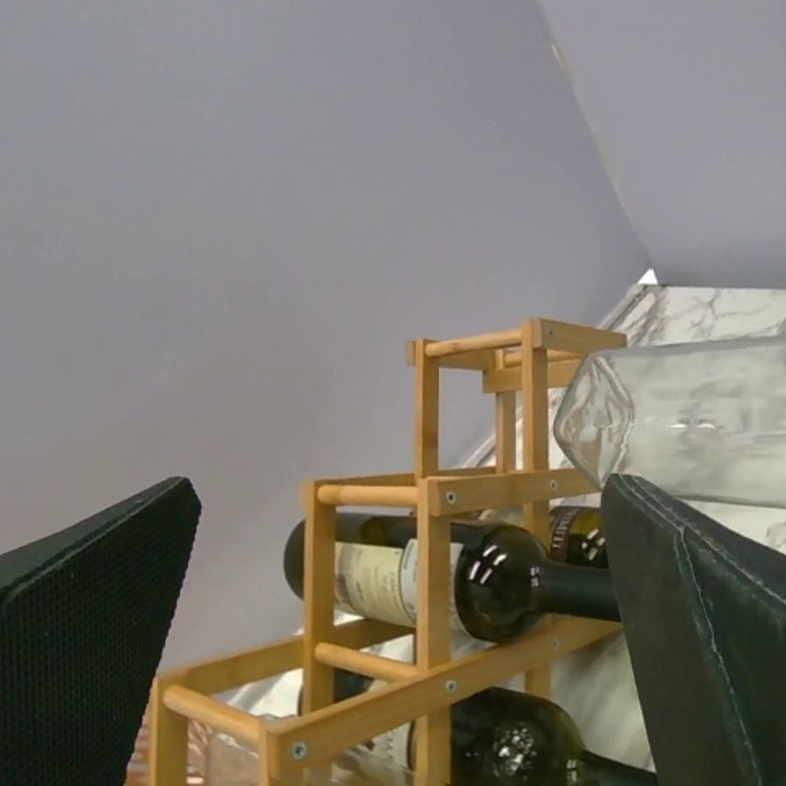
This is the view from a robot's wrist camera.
Q: Check the distance from my fingertips to the wooden wine rack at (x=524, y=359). Use cm. A rough figure will do.
A: 35
Q: How far laterally do the gripper fingers have to travel to be aligned with the wine bottle at (x=514, y=588) (cm)? A rough figure will do. Use signs: + is right.
A: 6
Q: Ignoring left-right and up-down, how far ahead of the fingers along the gripper's axis is the wine bottle at (x=514, y=588) (cm)? A rough figure will do.
A: 10
